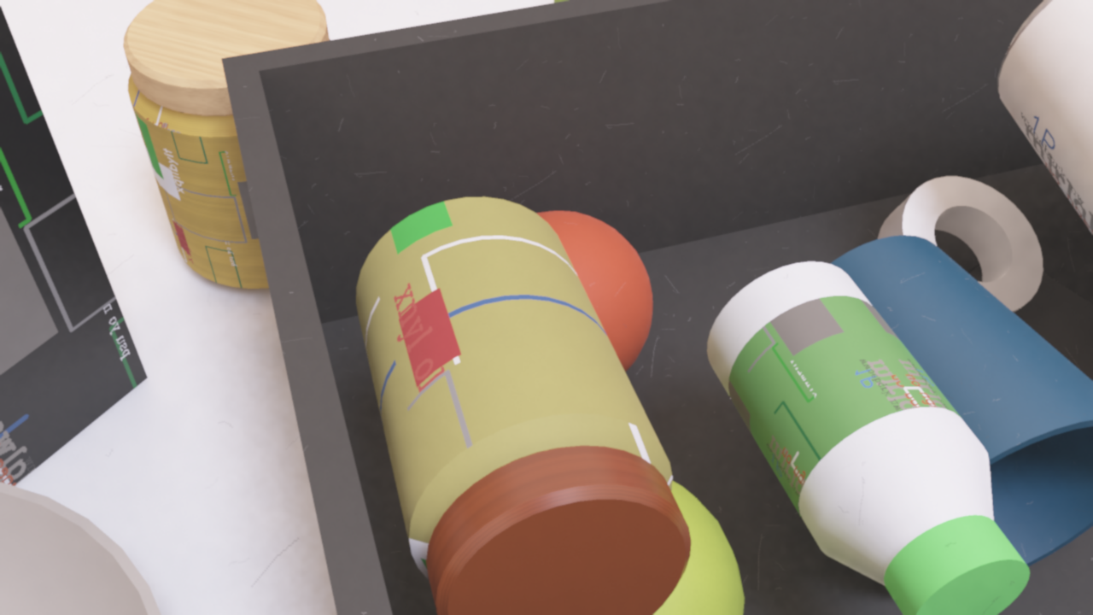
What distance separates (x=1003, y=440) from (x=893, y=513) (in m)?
0.054

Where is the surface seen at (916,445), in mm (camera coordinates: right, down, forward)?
(87, 33, 263)

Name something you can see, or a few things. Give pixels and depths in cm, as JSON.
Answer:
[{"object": "bottle", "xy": [865, 442], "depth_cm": 26.7}]

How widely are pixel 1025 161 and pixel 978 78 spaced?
0.067 meters

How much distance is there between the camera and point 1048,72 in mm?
336

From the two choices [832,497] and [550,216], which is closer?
[832,497]

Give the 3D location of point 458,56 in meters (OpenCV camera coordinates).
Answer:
(-0.029, -0.083, 0.366)

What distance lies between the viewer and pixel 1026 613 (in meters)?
0.348

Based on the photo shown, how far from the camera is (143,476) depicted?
0.386 m

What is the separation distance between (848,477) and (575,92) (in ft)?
0.598

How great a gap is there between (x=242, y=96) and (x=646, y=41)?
5.47 inches

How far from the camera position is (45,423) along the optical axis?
1.253ft

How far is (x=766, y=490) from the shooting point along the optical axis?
38.0 centimetres

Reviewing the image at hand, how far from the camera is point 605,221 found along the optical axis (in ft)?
1.448

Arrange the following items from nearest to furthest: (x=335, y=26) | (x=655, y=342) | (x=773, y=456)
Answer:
(x=773, y=456) < (x=655, y=342) < (x=335, y=26)

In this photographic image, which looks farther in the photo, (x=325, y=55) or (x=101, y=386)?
(x=101, y=386)

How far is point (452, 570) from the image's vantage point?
22.0cm

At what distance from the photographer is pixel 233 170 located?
0.398m
